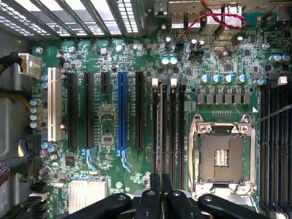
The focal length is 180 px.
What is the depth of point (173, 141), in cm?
21.1
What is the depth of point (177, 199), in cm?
9.5
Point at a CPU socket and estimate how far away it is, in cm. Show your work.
Position in the image: (222, 152)
Edges: (189, 159), (255, 159)
Apparent size = 255 − 189 = 66 px
Real size ≈ 7.7 cm
Distance from the camera = focal length × real size ÷ apparent size = 180 × 7.7 ÷ 66 = 21.0 cm
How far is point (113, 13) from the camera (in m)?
0.161
